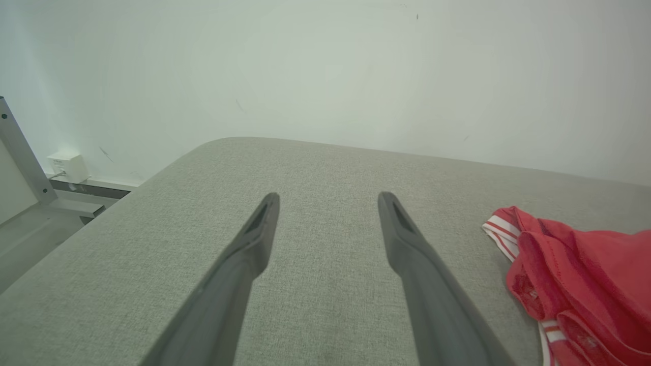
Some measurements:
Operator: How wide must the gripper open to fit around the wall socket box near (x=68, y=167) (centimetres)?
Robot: 9.2 cm.
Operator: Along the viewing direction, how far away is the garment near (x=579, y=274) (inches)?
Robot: 7.6 in.
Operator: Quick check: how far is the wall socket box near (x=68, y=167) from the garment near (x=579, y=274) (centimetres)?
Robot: 115.2 cm.
